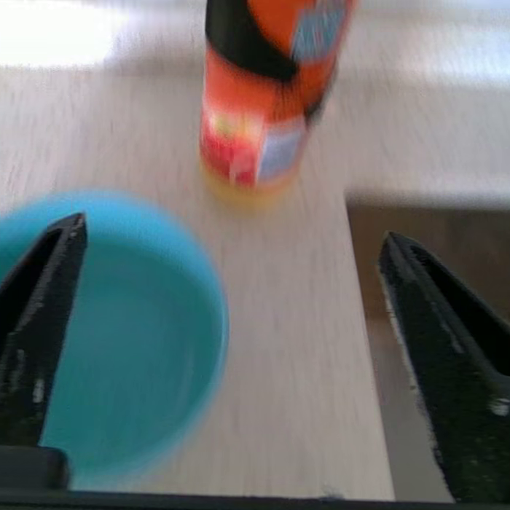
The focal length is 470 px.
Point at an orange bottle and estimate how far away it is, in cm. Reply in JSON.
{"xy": [276, 24], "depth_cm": 16.8}
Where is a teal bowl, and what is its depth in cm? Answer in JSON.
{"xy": [143, 358], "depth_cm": 21.6}
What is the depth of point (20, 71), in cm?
31.5
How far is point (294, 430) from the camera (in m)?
0.203
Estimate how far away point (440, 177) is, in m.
0.290
